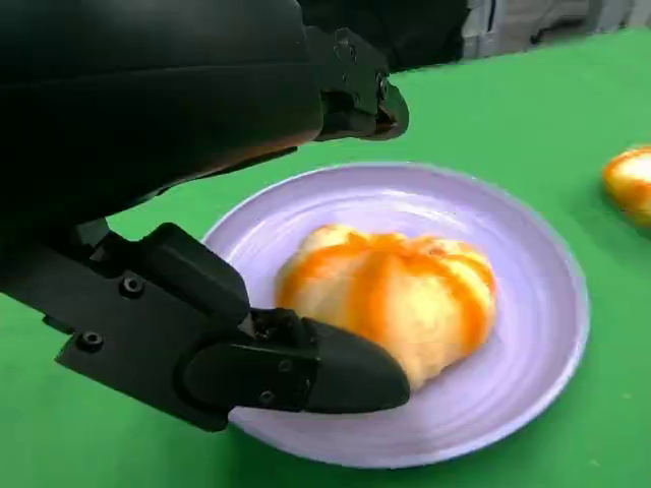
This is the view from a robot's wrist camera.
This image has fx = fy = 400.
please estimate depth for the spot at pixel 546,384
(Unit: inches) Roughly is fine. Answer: Roughly 6 in
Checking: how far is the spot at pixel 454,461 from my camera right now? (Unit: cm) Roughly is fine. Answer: Roughly 15 cm
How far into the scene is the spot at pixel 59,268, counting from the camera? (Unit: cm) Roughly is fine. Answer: Roughly 7 cm
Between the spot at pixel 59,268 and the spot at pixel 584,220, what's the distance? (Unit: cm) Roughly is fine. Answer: Roughly 28 cm
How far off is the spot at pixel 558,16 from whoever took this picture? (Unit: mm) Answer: Roughly 2380 mm
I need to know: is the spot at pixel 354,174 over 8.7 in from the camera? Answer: Yes
